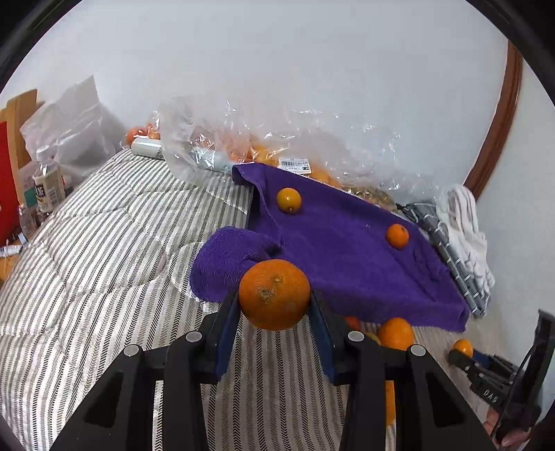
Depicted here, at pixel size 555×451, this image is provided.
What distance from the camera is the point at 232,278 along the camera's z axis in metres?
0.14

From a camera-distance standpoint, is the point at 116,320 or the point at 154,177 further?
the point at 154,177

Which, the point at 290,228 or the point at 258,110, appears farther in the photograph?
the point at 258,110

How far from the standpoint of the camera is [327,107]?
403 millimetres

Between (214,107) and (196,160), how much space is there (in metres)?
0.12

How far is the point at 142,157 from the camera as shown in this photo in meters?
0.29

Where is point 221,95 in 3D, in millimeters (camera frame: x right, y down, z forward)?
(-113, -272, 375)

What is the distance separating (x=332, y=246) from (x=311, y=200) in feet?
0.30

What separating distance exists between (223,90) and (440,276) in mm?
529

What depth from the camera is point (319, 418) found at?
0.333ft

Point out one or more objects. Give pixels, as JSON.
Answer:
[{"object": "crumpled clear plastic bag", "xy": [222, 146]}]

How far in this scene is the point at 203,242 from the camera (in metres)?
0.20

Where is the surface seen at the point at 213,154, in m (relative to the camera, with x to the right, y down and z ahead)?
(-0.094, -0.107, 0.296)

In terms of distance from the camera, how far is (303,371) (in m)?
0.13

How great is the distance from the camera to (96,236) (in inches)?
5.94

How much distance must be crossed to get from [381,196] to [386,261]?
203mm

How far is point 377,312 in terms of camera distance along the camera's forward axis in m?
0.18

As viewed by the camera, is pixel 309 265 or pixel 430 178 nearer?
pixel 309 265
